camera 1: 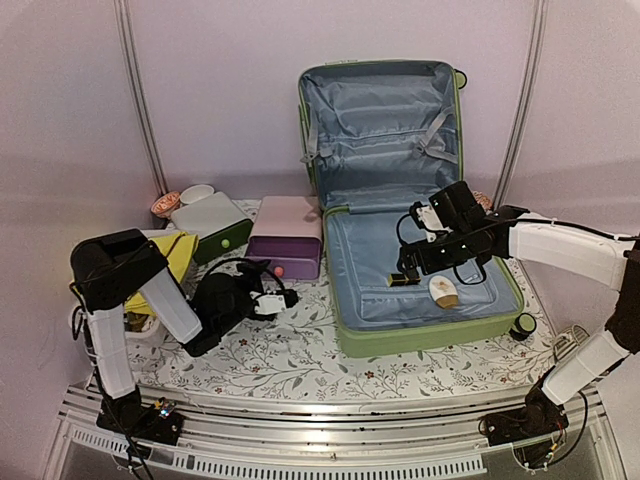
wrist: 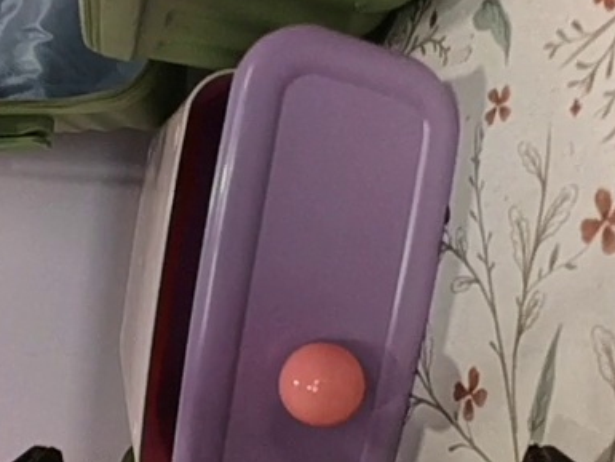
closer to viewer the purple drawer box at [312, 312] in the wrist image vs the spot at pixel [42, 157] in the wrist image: The purple drawer box at [312, 312] in the wrist image
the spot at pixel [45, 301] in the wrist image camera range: 46.7cm
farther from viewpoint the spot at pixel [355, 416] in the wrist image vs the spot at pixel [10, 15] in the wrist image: The spot at pixel [10, 15] in the wrist image
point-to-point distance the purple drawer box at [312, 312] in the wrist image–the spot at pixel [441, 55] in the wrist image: 10.1cm
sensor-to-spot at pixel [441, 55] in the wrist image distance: 18.2cm
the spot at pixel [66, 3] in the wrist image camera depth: 38.1cm
